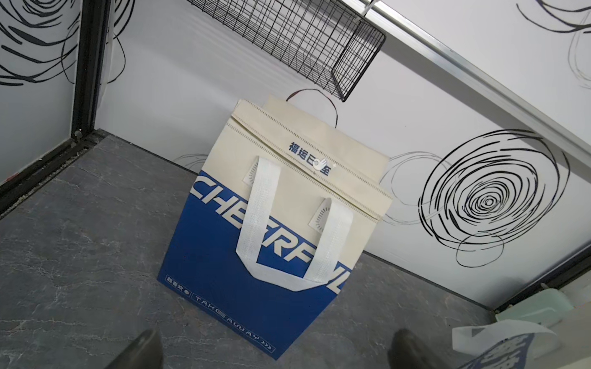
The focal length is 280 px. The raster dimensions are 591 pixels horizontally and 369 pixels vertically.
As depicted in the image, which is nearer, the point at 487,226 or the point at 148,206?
the point at 148,206

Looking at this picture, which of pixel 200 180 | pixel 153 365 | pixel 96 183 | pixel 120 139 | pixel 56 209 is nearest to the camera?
pixel 153 365

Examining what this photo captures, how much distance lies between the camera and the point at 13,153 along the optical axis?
15.65 inches

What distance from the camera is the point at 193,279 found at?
0.357 metres

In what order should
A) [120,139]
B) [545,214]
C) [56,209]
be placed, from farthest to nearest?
[545,214] → [120,139] → [56,209]

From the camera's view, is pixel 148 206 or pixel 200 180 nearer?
pixel 200 180

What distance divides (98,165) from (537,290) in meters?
1.101

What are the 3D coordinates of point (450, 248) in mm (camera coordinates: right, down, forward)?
(406, 160, 783)

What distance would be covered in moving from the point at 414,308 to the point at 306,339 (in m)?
0.331

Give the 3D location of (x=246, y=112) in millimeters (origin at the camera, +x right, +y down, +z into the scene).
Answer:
(-53, -71, 294)

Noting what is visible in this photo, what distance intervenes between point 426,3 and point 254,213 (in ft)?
1.493

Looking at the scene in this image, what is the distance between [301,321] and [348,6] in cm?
43.7

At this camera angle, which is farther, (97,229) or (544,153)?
(544,153)

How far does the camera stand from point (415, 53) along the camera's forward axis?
1.755 ft

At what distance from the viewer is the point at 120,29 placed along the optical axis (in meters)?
0.491

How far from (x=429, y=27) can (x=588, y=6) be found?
0.828 ft

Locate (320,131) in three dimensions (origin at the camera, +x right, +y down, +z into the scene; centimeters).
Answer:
(3.4, -7.1, 40.4)

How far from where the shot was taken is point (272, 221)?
0.994ft

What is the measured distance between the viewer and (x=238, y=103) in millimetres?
293

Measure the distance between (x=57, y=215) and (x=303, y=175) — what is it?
0.352m

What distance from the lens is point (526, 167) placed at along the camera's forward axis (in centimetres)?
66.7

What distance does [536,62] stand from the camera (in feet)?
1.778

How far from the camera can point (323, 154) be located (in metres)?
0.309
